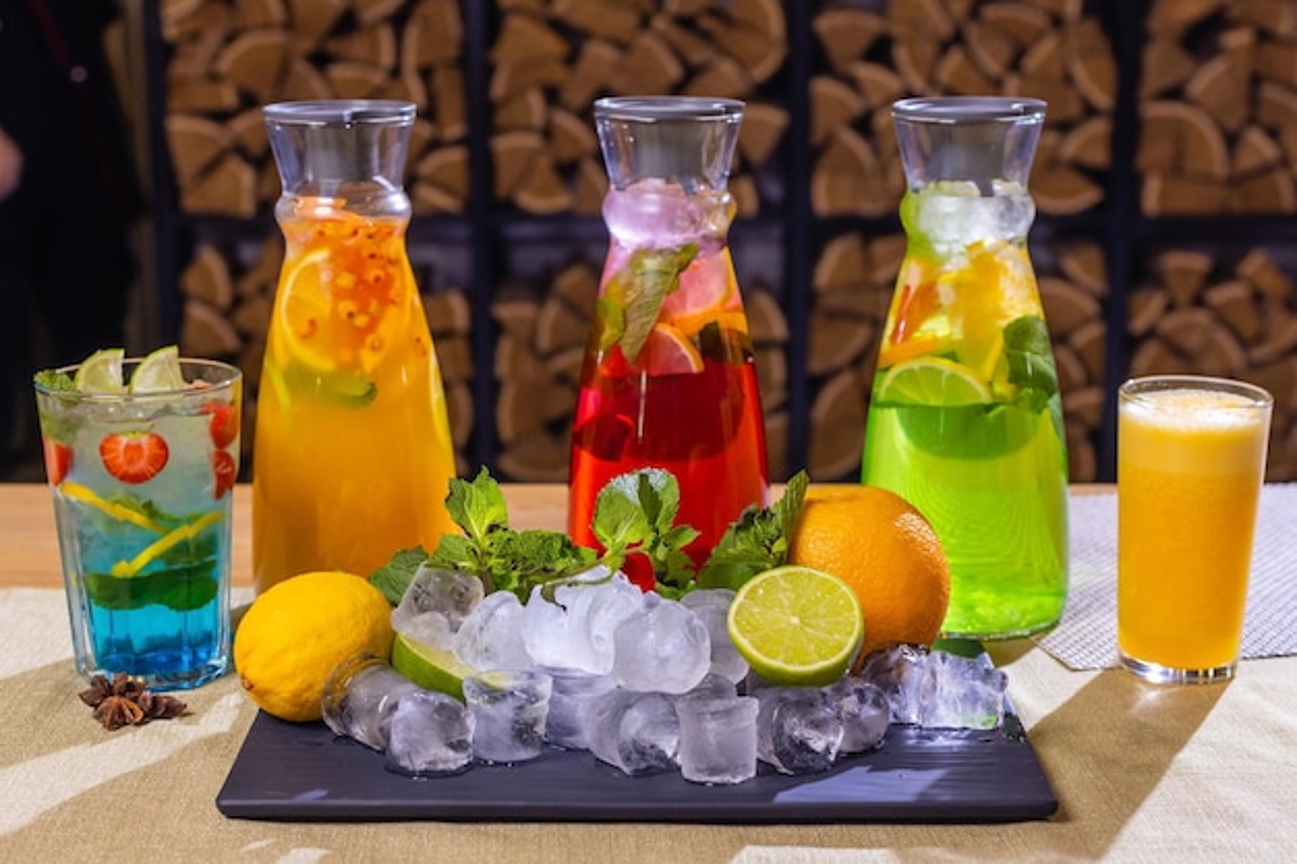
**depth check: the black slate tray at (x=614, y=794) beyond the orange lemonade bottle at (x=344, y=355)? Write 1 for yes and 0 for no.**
0

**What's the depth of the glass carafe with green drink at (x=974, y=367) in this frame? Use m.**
1.30 m

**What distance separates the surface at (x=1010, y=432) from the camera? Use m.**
1.31 m

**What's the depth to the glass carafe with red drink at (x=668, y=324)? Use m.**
1.28 m

